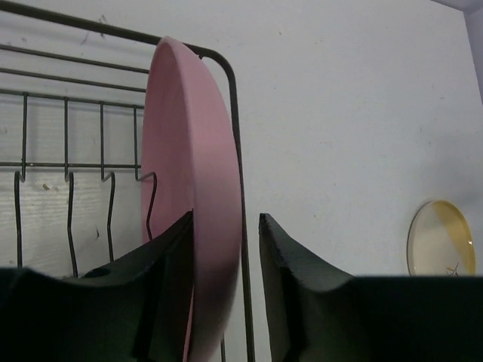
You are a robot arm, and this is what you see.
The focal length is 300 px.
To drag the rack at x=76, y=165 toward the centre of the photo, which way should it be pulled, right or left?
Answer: right
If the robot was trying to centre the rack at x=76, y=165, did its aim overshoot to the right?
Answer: yes
